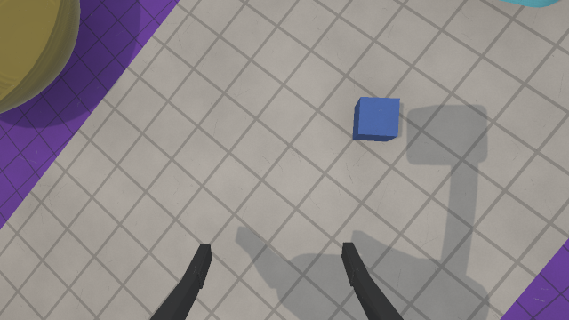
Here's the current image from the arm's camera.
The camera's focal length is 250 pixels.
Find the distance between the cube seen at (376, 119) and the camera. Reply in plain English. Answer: Its depth is about 0.150 m.
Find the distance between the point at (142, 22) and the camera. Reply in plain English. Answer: Its depth is about 0.200 m.
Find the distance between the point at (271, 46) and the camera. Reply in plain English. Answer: Its depth is about 0.186 m.
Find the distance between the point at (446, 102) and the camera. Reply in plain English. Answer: Its depth is about 0.168 m.
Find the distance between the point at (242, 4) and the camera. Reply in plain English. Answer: Its depth is about 0.191 m.
